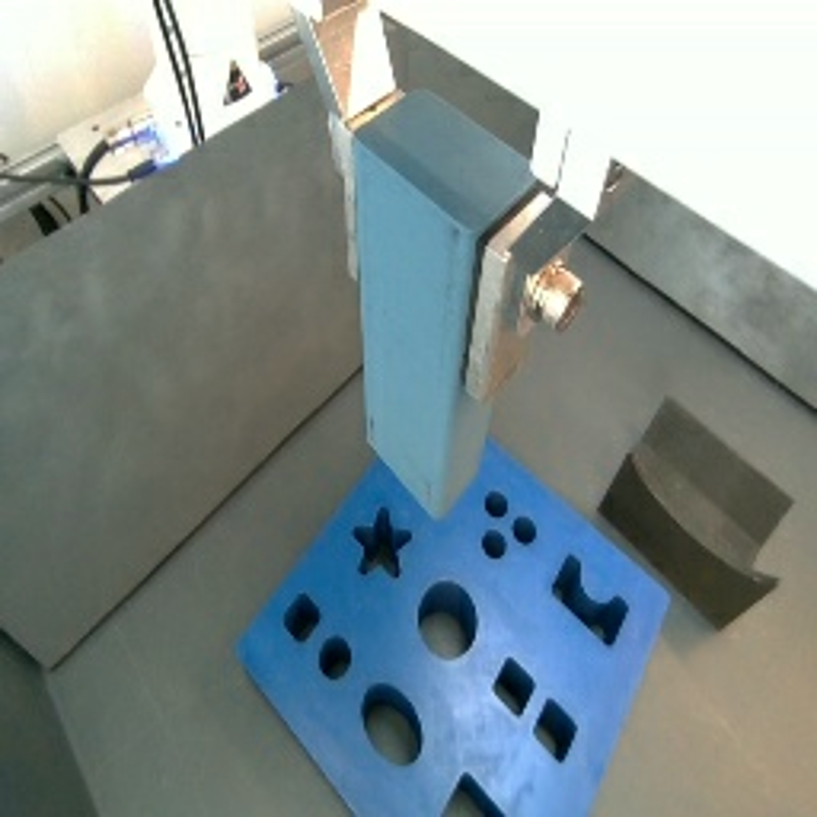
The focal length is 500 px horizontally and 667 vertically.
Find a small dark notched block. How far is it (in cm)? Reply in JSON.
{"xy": [697, 505], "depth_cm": 45.2}
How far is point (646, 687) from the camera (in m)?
0.386
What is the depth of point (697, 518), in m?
0.447
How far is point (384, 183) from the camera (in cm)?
12.5
